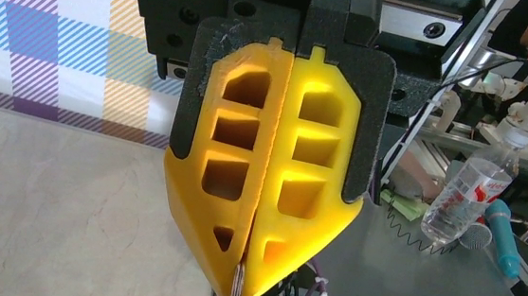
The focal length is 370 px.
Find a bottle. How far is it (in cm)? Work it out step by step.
Position in the image: (489, 171)
Opposite edges: (428, 236), (525, 132)
Span in pixels = sqrt((525 - 428)**2 + (236 - 132)**2) = 142 px
True span ~ 22.6 cm
Depth = focal length * true span / span in pixels = 370 * 22.6 / 142 = 58.9 cm
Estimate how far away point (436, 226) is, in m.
0.67
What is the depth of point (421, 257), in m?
0.64
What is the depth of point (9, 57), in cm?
68.1
